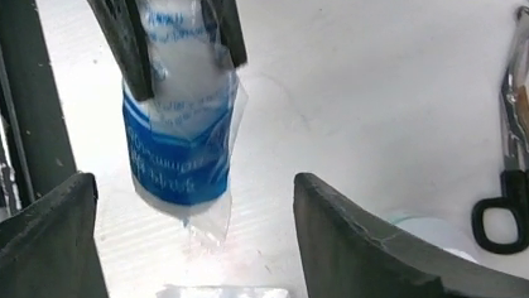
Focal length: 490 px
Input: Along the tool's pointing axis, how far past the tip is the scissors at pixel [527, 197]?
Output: approx. 64 mm
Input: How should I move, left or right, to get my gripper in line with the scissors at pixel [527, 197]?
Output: right
